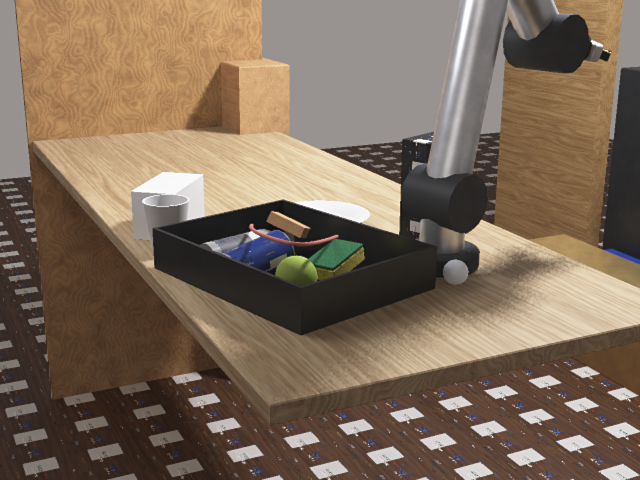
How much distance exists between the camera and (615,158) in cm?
342.1

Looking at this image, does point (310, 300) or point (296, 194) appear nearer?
point (310, 300)

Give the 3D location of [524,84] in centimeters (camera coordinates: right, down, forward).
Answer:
(97.9, -74.4, 436.0)

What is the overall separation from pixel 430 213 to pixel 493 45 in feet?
0.99

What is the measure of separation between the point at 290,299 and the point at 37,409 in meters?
1.82

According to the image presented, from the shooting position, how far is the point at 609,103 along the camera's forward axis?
395.7 centimetres

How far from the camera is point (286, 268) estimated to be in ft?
4.72

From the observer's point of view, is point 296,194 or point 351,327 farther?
point 296,194

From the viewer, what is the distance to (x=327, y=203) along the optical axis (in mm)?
1977

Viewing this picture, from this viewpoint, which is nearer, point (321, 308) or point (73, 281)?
point (321, 308)

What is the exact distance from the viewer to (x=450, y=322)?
1.40 metres

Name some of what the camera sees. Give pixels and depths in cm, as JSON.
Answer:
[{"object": "ball", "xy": [455, 272], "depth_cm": 153.1}]

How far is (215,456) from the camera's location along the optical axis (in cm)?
262.9

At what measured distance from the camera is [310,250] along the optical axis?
172.0 centimetres

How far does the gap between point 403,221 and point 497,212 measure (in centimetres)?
303.7

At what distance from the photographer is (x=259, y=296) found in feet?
4.61

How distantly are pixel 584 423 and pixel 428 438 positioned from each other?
1.654ft

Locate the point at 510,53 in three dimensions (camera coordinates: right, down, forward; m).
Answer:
(0.346, -0.339, 1.657)
